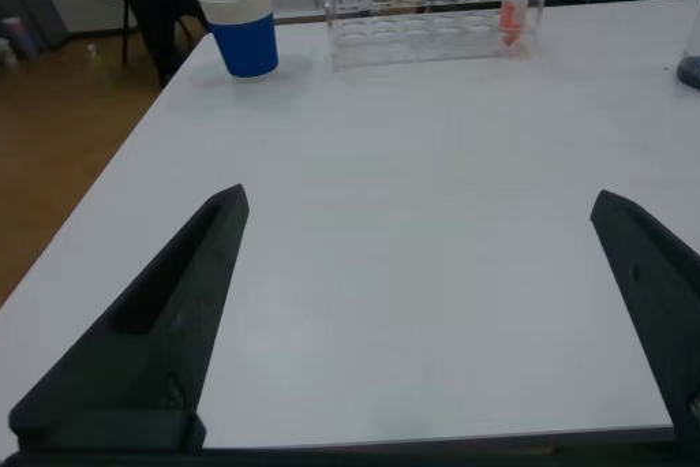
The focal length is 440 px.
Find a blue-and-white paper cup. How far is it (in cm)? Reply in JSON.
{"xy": [239, 15], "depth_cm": 44.7}
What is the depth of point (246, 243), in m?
0.313
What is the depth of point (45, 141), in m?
1.866
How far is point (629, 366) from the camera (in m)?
0.229
